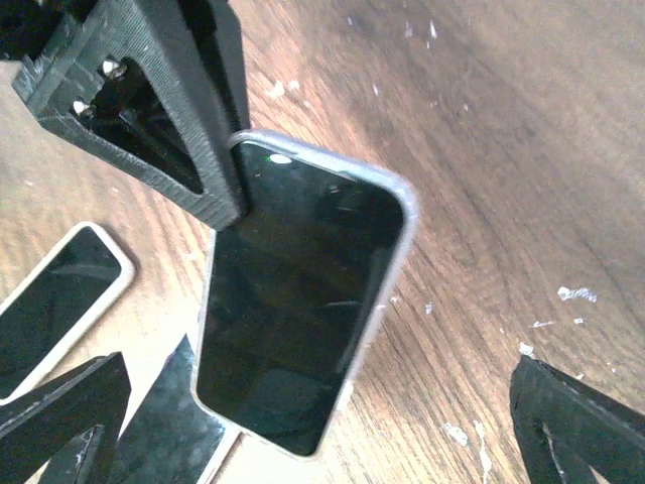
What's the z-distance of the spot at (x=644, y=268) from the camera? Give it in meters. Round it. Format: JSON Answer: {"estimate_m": 0.24}
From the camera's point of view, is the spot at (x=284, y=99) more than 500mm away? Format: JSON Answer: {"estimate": false}
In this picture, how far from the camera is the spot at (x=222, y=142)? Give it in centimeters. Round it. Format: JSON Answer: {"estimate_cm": 14}
